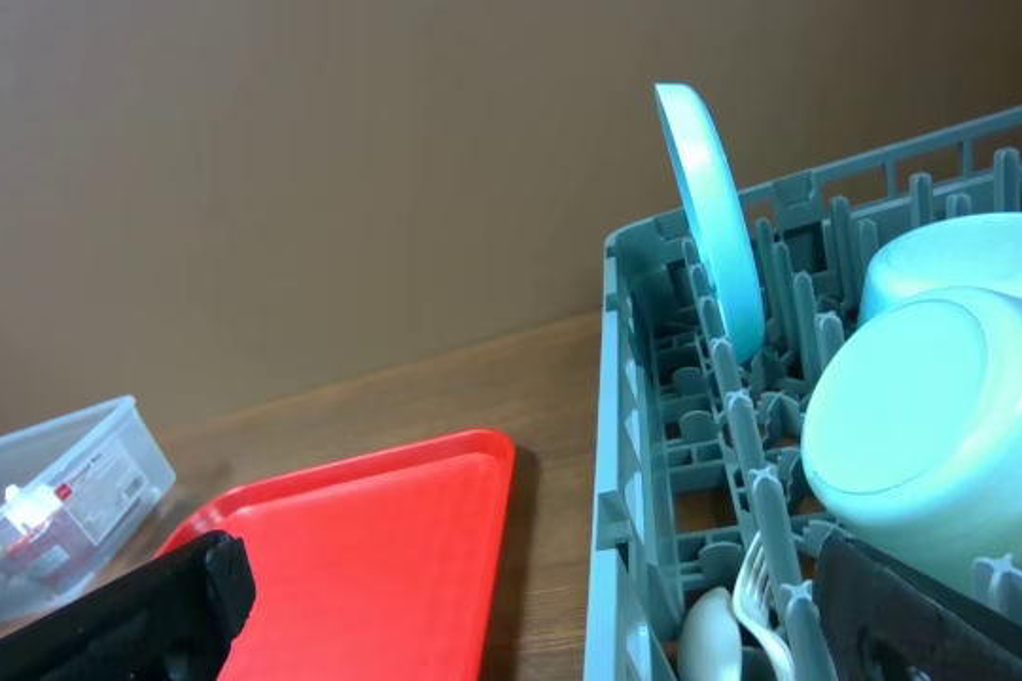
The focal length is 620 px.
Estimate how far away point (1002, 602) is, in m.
0.162
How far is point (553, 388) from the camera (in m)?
0.520
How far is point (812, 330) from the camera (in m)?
0.364
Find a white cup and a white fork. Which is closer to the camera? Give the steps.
White cup: pixel (975, 443), depth ≈ 18.8 cm
White fork: pixel (752, 589), depth ≈ 24.4 cm
Depths: 18.8 < 24.4
Answer: white cup
